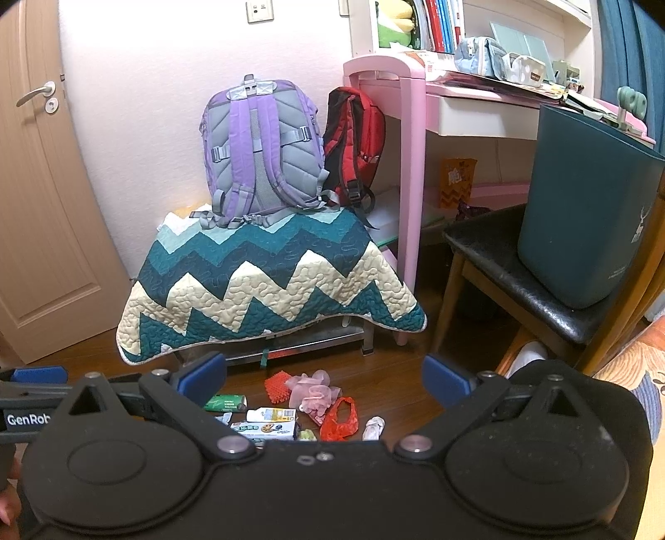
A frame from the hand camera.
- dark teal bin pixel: <581, 208>
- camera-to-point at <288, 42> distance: 76.1 centimetres
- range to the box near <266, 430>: 69.6 centimetres
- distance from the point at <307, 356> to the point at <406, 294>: 38.6 centimetres
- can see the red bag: yes
